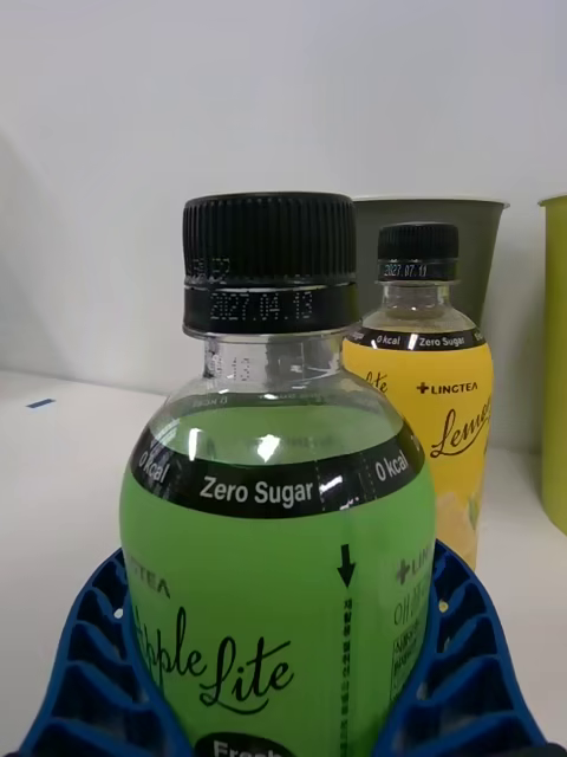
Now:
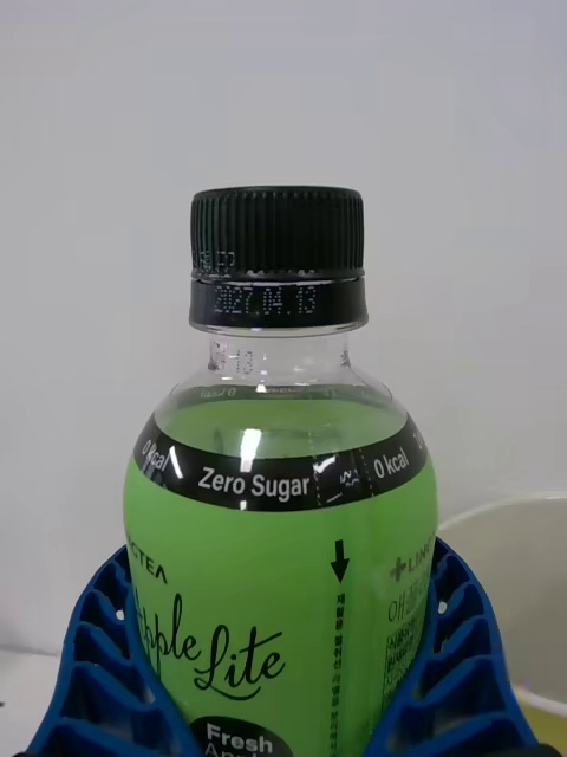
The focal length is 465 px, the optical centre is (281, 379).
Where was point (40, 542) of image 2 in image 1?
[119, 253]
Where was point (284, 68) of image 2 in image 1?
out of view
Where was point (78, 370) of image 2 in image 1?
[209, 36]
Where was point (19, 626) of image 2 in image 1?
[76, 352]
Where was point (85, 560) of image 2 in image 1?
[160, 274]
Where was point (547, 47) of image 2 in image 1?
out of view
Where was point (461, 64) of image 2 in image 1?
out of view
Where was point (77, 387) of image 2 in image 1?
[203, 57]
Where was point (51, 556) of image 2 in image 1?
[126, 270]
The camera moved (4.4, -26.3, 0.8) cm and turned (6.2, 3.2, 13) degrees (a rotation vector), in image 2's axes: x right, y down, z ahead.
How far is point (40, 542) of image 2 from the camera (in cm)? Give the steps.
Match in image 1: (119, 253)
Lens distortion: small
With the camera's turn undone = (119, 253) rotated by (-6.2, -3.2, -13) degrees = (74, 345)
Shift in y = 345 - 542 = -197 px
Pixels from centre = 345 - 379 = -34 px
Depth = (focal length · move down - pixels from centre · move ahead) / shift = (465 · (-26.3) - (-34) · 0.8) / (-197) = (-12229.5 - (-27.2)) / (-197) = -12202.3 / (-197) = 61.9 cm
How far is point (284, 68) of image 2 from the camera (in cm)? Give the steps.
Match in image 1: out of view, so can't triangulate
Depth by eye ≈ 35.9 cm
